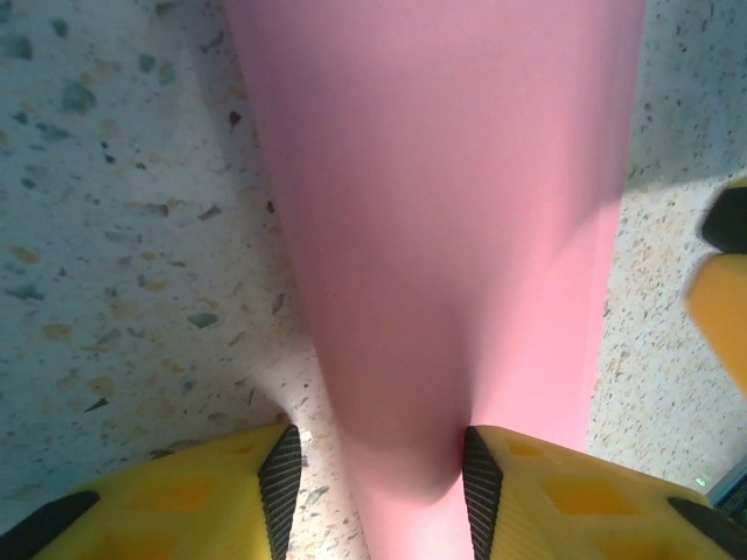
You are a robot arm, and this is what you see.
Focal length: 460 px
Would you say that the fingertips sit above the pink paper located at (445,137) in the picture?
No.

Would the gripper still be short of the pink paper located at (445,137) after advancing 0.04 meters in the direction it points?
no

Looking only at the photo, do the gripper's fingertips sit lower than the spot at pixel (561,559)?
No.

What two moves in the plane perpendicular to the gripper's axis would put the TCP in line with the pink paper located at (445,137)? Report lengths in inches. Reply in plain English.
The in-plane displacement from the gripper axis to the pink paper located at (445,137) amounts to 0.5 inches to the right and 2.3 inches up.

